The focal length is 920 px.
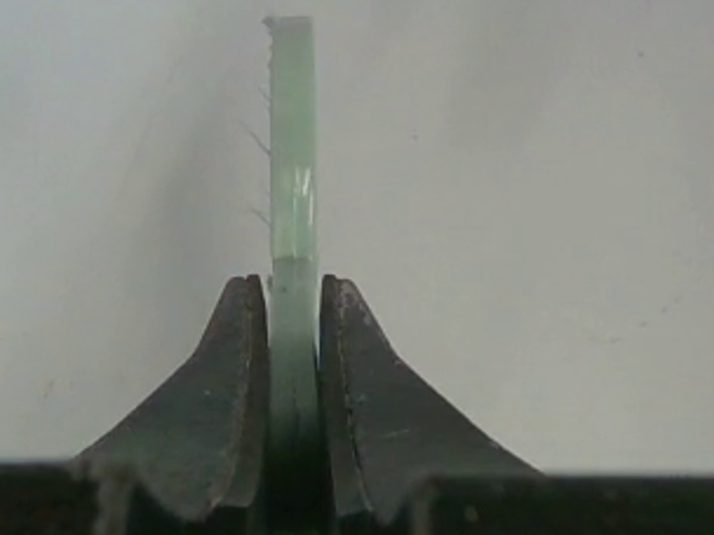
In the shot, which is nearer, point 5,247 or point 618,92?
point 5,247

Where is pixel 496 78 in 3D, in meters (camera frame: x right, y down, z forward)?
(0.086, -0.118, 0.569)

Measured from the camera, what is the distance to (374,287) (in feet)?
1.675

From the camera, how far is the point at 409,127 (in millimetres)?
551

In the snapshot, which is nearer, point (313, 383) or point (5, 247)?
point (313, 383)

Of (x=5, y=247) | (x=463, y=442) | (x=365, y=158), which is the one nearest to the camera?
(x=463, y=442)

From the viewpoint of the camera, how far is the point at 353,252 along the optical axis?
1.697ft

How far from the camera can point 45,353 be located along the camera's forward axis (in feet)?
1.583

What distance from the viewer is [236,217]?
0.521m

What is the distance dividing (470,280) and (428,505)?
0.484m

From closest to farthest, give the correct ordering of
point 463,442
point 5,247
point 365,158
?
point 463,442, point 5,247, point 365,158

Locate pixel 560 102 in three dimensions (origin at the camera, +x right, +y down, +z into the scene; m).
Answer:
(0.124, -0.102, 0.566)

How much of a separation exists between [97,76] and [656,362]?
364mm

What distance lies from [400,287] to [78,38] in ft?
0.841

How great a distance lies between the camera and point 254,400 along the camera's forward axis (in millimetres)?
97

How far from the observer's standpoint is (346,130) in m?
0.548

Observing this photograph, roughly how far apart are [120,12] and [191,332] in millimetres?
221

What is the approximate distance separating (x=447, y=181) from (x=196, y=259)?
0.152 meters

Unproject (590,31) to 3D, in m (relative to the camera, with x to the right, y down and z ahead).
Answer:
(0.150, -0.152, 0.589)

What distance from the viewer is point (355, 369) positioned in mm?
104

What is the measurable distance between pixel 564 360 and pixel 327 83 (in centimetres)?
21.5

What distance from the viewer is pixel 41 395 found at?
47.3cm

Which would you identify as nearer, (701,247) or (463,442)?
(463,442)
